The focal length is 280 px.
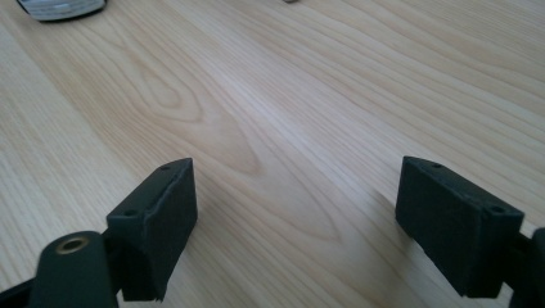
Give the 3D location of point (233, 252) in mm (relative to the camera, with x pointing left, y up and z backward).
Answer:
(14, -35, -99)

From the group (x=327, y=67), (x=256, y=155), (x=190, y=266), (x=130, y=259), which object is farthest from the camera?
(x=327, y=67)

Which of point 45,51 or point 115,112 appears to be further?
point 45,51

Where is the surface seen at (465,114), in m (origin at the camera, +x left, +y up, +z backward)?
(-0.089, 0.018, -0.128)

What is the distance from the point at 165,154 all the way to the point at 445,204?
103 mm

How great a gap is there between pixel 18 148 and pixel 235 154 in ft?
0.314

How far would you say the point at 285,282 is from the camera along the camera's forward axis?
0.094 m

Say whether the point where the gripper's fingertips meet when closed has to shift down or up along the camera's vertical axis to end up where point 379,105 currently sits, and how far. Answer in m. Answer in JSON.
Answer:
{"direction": "up", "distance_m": 0.029}

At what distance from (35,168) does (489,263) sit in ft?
0.519

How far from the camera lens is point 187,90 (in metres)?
0.137

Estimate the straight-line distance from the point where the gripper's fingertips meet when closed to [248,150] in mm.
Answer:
22

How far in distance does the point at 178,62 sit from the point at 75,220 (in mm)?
88

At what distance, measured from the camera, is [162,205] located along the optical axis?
67mm

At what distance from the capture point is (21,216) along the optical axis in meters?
0.106

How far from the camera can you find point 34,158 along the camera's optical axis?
11.9cm

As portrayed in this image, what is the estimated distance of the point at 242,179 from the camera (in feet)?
0.372

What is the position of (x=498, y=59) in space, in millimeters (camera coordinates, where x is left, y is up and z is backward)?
(-118, 49, -145)

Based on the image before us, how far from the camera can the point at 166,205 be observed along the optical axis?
2.70 inches

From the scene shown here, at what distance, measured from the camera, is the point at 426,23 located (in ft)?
0.526

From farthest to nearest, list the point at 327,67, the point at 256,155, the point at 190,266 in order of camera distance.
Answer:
the point at 327,67 > the point at 256,155 > the point at 190,266

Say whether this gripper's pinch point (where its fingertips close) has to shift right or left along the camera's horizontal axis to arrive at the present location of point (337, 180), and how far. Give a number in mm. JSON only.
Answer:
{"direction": "right", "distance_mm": 17}

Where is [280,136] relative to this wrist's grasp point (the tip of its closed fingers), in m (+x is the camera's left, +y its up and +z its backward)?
(0.005, 0.014, -0.011)

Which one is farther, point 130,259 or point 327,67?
point 327,67

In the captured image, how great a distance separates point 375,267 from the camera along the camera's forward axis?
0.096 m

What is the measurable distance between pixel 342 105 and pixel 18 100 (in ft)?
0.514

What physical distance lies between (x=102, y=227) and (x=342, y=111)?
0.110 metres

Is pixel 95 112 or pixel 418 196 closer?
pixel 418 196
